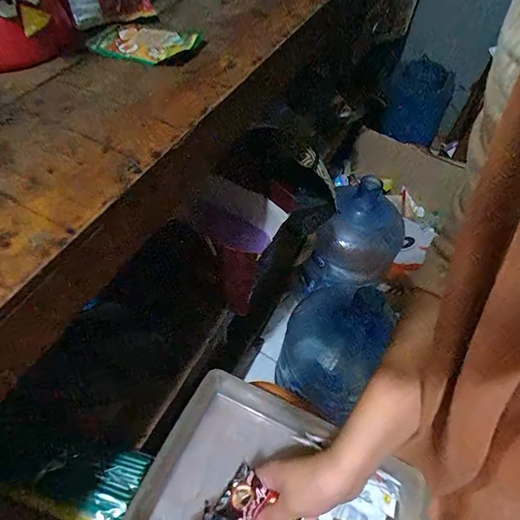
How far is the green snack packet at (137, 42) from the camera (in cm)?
37.3
